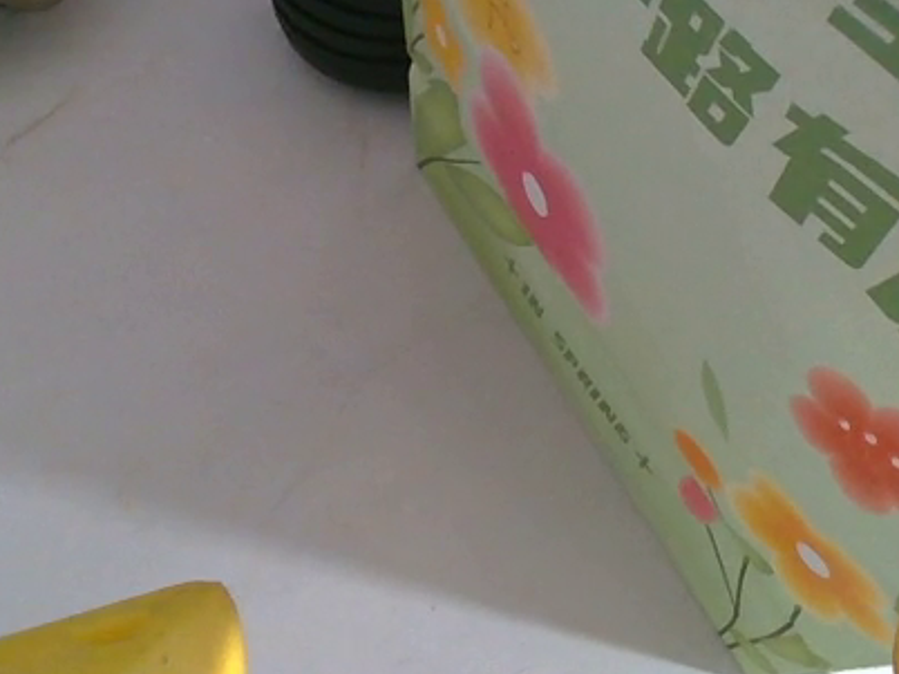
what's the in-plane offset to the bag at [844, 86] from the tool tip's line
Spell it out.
Right thirty-two millimetres, then up fifty millimetres.
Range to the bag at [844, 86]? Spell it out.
One hundred one millimetres.
